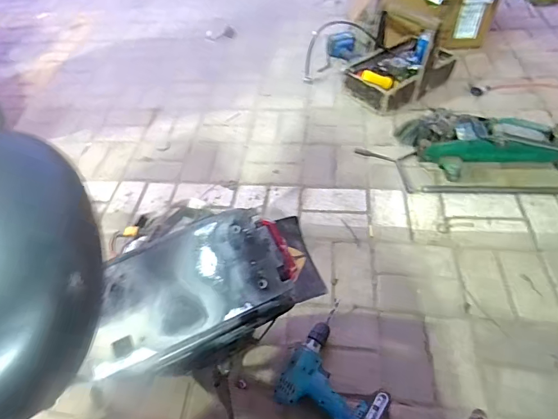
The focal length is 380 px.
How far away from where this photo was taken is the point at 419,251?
1.017 m

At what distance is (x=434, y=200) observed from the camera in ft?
3.681

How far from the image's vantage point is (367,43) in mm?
1727

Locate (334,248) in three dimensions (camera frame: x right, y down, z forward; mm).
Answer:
(148, 105, 1038)

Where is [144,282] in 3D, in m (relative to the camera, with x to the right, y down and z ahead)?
(-0.176, 0.095, 0.486)

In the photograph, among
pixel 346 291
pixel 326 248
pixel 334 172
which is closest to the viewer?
pixel 346 291

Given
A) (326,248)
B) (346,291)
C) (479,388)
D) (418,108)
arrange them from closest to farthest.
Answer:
(479,388), (346,291), (326,248), (418,108)

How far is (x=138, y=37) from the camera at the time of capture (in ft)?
6.190

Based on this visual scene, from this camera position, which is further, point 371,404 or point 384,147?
point 384,147

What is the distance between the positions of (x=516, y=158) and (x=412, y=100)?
39.3 cm

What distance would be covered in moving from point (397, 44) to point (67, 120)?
1.327 metres

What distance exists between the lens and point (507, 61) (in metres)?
1.554

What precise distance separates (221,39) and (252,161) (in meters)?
0.905

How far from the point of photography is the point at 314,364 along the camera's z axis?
78.2cm

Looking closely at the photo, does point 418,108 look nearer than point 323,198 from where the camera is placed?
No

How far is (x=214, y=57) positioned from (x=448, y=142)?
3.759 feet

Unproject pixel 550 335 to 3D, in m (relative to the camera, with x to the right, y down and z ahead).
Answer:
(0.551, 0.257, 0.807)

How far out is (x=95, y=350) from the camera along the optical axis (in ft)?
1.449

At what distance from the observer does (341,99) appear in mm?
1419

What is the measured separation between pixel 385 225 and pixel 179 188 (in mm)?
629

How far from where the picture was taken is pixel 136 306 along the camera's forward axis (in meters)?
0.470

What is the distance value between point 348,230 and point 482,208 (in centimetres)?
37.3
